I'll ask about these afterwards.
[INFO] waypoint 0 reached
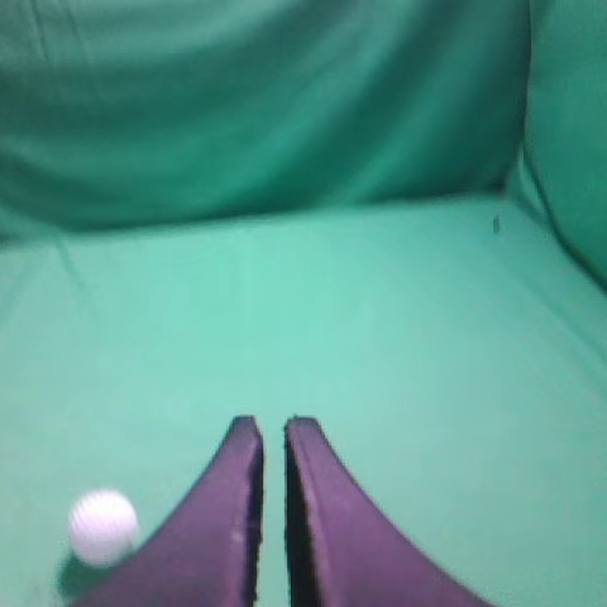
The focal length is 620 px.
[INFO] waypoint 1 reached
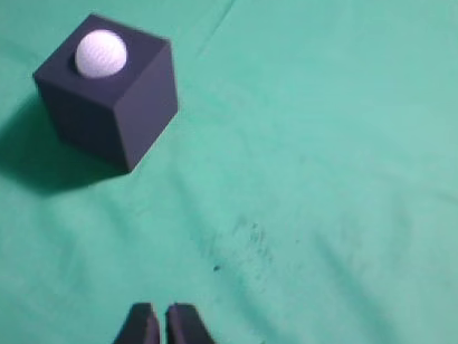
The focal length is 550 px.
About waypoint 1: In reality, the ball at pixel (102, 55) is 1.5 inches wide.
